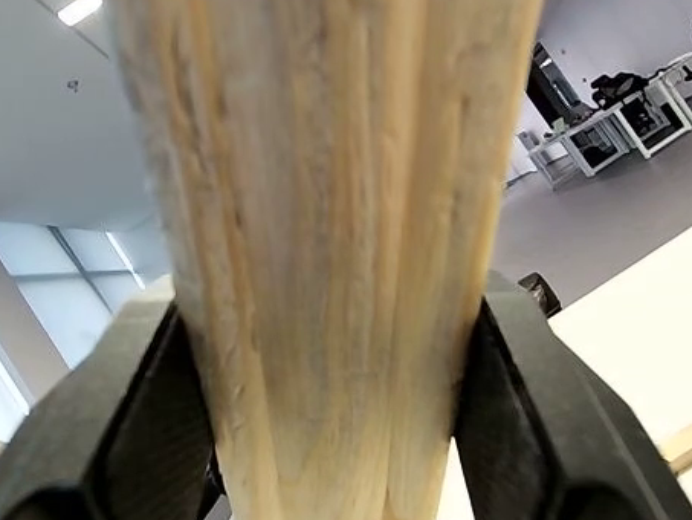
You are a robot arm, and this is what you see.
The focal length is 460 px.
What's the camera-distance offset of point column 275, row 455 beyond point column 329, row 191? (Unit: m) 0.025
Between point column 404, row 497 and point column 491, row 188, which is further from where the shot was taken? point column 404, row 497
What distance is point column 364, row 234 from the camera at? (Unit: m) 0.060
Tell me the distance between the camera and point column 346, row 291. (Unit: m) 0.064
How far off is point column 243, row 334 from whoever took this picture? (Unit: m) 0.067
